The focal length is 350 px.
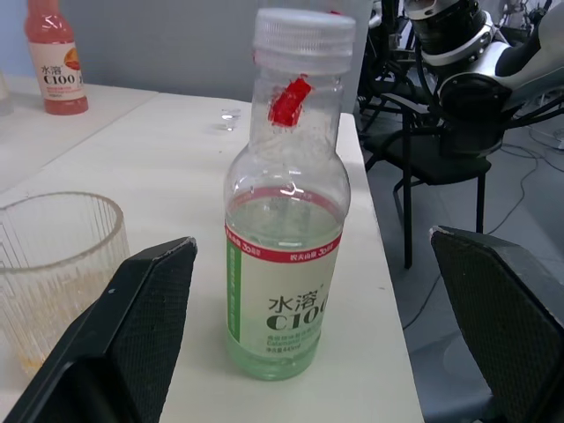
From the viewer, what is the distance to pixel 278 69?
13.5cm

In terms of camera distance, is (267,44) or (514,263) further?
(267,44)

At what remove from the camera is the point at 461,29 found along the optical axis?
31.3 cm

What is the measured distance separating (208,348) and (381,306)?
0.441 feet

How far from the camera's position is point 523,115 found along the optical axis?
1.100 feet

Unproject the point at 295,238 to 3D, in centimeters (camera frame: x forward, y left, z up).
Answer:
(16.6, -0.9, -1.3)

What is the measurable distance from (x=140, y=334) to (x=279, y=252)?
106mm

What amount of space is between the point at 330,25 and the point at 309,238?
91mm

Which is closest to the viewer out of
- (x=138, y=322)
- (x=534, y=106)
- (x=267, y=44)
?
(x=138, y=322)

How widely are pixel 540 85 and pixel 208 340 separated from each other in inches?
13.22

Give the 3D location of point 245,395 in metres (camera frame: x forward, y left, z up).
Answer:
(0.202, 0.018, -0.108)

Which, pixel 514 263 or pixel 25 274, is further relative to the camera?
pixel 25 274

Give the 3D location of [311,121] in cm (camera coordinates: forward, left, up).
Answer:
(14.9, -1.5, 3.8)

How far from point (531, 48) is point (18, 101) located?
2.349 ft

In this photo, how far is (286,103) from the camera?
0.465ft

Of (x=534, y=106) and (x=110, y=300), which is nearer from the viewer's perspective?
(x=110, y=300)

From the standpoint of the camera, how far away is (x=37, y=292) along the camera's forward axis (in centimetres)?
15.6

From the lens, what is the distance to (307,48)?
0.129 m

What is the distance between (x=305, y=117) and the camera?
0.146 meters

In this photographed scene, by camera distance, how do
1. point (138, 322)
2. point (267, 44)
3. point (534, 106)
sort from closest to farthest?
1. point (138, 322)
2. point (267, 44)
3. point (534, 106)

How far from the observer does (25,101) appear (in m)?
0.586

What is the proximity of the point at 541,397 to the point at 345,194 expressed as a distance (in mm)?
120

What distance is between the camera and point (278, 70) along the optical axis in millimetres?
136
